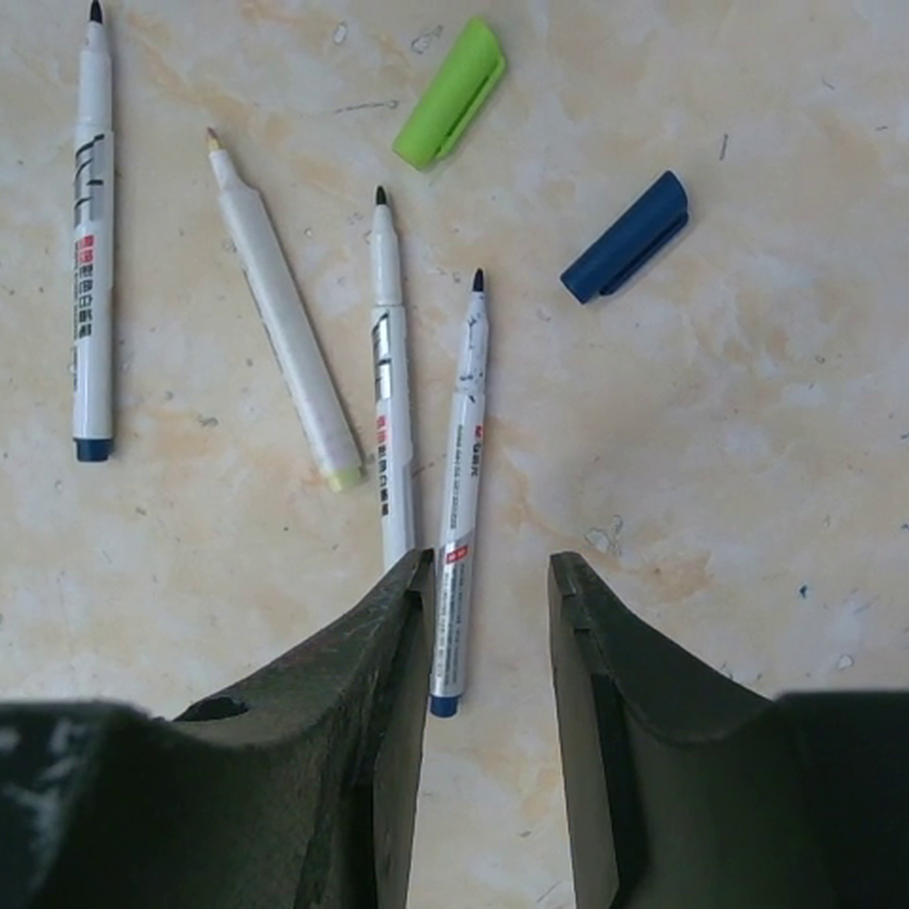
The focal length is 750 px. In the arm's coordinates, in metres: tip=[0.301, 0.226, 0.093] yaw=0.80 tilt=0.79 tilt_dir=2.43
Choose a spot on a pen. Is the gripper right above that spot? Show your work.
Pen: pixel (464, 445)
Where the gripper would land: (513, 504)
Offset right in the picture ≈ -0.014 m
Offset up in the picture ≈ 0.019 m
Picture right, in the arm's axes = (cos(yaw), sin(yaw)) = (cos(0.80), sin(0.80)) = (0.697, 0.717)
Picture up, in the arm's axes = (-sin(yaw), cos(yaw)) = (-0.717, 0.697)
Move = offset right * picture right + offset up * picture up = -0.014 * (0.697, 0.717) + 0.019 * (-0.717, 0.697) = (-0.023, 0.003) m
Goal = tip + move = (0.301, 0.226) + (-0.023, 0.003) = (0.278, 0.229) m
Length of the move = sqrt((-0.023)^2 + 0.003^2) = 0.023 m
Lined up (within 0.02 m)? 0.023 >= 0.02, so no
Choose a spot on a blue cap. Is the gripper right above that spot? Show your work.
Blue cap: pixel (658, 213)
Where the gripper would land: (513, 504)
Offset right in the picture ≈ 0.039 m
Offset up in the picture ≈ 0.084 m
Picture right, in the arm's axes = (cos(yaw), sin(yaw)) = (cos(0.80), sin(0.80)) = (0.697, 0.717)
Picture up, in the arm's axes = (-sin(yaw), cos(yaw)) = (-0.717, 0.697)
Move = offset right * picture right + offset up * picture up = 0.039 * (0.697, 0.717) + 0.084 * (-0.717, 0.697) = (-0.033, 0.087) m
Goal = tip + move = (0.301, 0.226) + (-0.033, 0.087) = (0.268, 0.313) m
Length of the move = sqrt((-0.033)^2 + 0.087^2) = 0.093 m
Lined up (within 0.02 m)? 0.093 >= 0.02, so no
